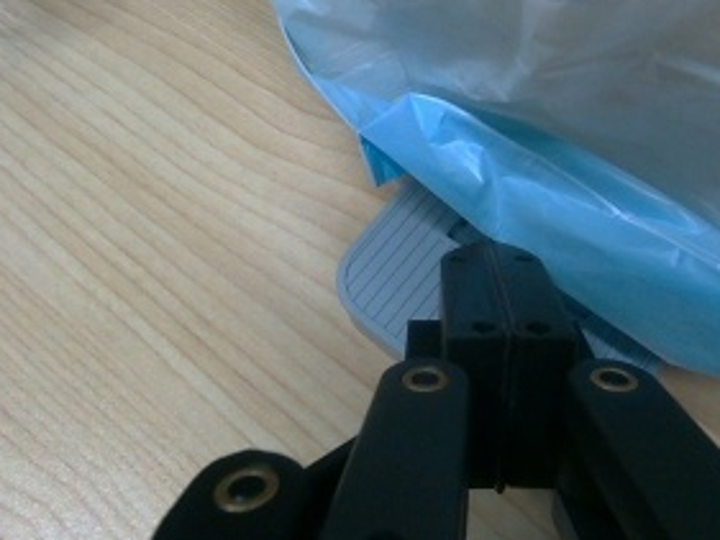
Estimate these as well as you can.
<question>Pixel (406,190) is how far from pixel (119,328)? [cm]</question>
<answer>Roughly 7.3 cm.</answer>
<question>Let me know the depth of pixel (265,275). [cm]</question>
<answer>Roughly 13.9 cm.</answer>
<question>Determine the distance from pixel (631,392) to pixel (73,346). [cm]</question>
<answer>Roughly 12.0 cm.</answer>
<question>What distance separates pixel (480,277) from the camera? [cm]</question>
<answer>Roughly 8.5 cm.</answer>
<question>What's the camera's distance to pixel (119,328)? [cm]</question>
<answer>Roughly 13.5 cm.</answer>
